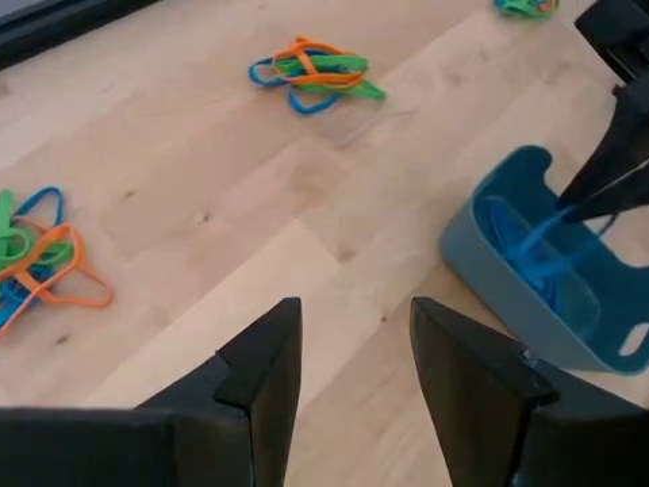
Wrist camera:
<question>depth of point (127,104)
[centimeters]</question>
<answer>30.6 cm</answer>
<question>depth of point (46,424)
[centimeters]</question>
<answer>3.4 cm</answer>
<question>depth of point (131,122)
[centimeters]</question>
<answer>30.3 cm</answer>
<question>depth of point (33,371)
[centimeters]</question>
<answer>23.5 cm</answer>
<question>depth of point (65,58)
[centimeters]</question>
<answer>30.6 cm</answer>
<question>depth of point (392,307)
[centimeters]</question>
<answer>30.6 cm</answer>
